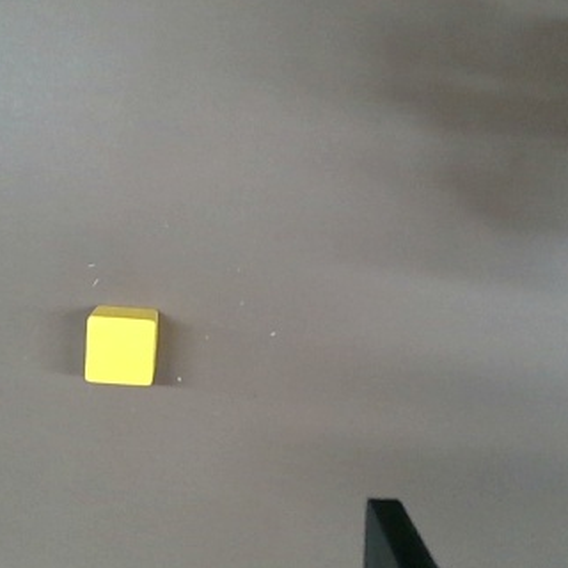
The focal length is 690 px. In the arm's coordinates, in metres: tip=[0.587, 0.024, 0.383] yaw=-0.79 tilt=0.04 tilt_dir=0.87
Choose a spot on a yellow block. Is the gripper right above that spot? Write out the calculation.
Yellow block: at (121, 348)
Spot straight below the gripper: (199, 303)
Offset right in the picture ~ -0.054 m
Offset up in the picture ~ -0.024 m
Picture right, in the arm's axes = (cos(yaw), sin(yaw)) = (cos(-0.79), sin(-0.79)) = (0.704, -0.710)
Picture up, in the arm's axes = (-sin(yaw), cos(yaw)) = (0.710, 0.704)
Move = offset right * picture right + offset up * picture up = -0.054 * (0.704, -0.710) + (-0.024) * (0.710, 0.704) = (-0.055, 0.021) m
New position = tip + move = (0.587, 0.024) + (-0.055, 0.021) = (0.532, 0.045) m
Length of the move = sqrt((-0.055)**2 + 0.021**2) = 0.059 m
Lined up (within 0.02 m)? 0.059 >= 0.02, so no
